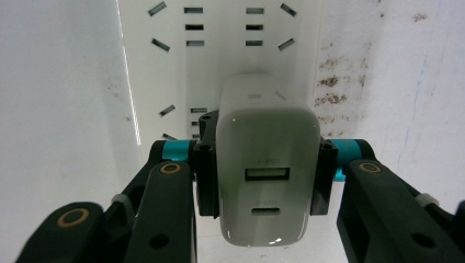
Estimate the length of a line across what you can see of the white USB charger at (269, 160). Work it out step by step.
True size ≈ 3.1 cm
Edges: (216, 160), (317, 160)
Size in pixels = 317 - 216 = 101 px
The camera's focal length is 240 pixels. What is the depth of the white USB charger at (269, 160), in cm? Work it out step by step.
Distance = focal length × true size / size in pixels = 240 × 3.1 / 101 = 7.4 cm
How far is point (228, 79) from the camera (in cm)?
10.5
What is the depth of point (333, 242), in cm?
18.7
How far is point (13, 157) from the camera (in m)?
0.137
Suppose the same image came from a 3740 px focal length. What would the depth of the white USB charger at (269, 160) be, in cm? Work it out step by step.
Distance = focal length × true size / size in pixels = 3740 × 3.1 / 101 = 114.8 cm
